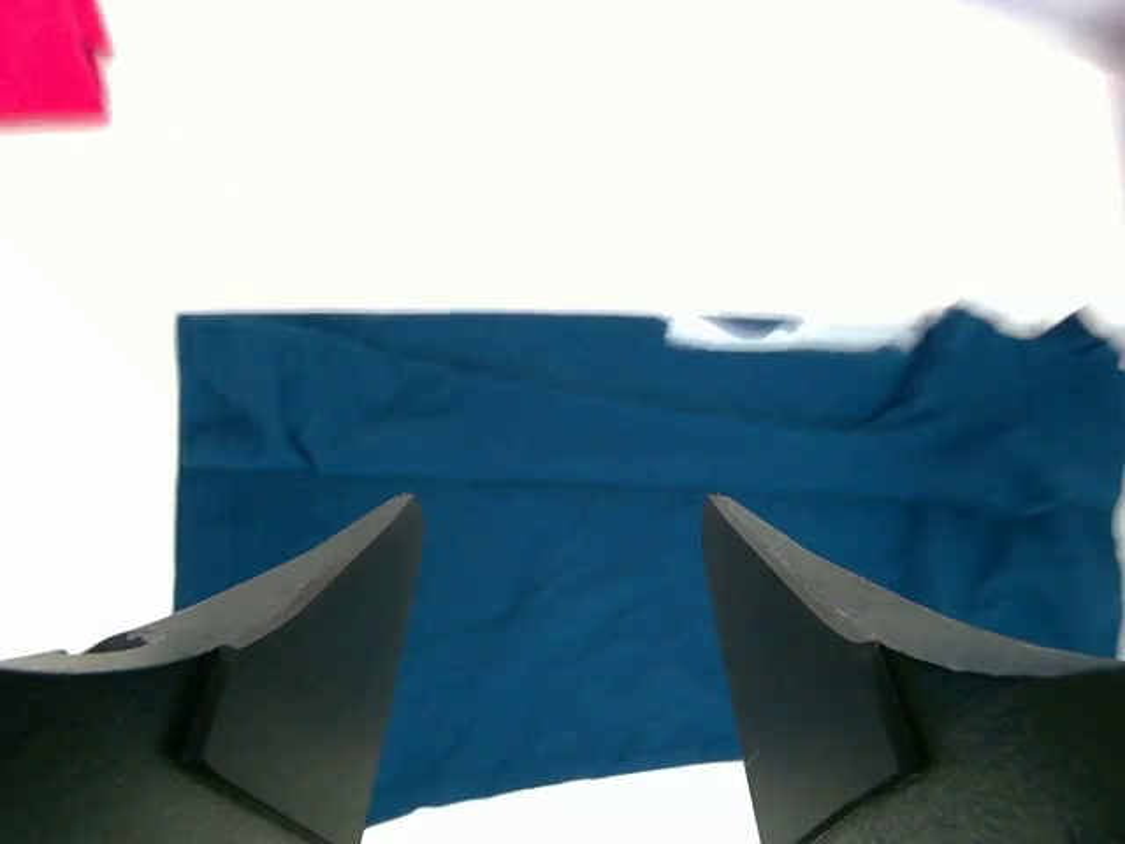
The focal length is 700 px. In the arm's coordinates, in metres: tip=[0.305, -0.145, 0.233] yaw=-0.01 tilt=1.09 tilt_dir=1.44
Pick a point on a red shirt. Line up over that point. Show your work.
Red shirt: at (51, 60)
Spot straight below the gripper: (460, 542)
Gap right in the image ≈ -0.208 m
Gap up in the image ≈ 0.232 m
Image right, in the arm's axes = (cos(yaw), sin(yaw)) = (cos(-0.01), sin(-0.01)) = (1.000, -0.010)
Image up, in the arm's axes = (-sin(yaw), cos(yaw)) = (0.010, 1.000)
Move = gap right × image right + gap up × image up = -0.208 × (1.000, -0.010) + 0.232 × (0.010, 1.000) = (-0.206, 0.234) m
Goal = tip + move = (0.305, -0.145) + (-0.206, 0.234) = (0.099, 0.089) m
Distance to move = √((-0.206)² + 0.234²) = 0.312 m
Already lined up (within 0.02 m)? 0.312 ≥ 0.02, so no
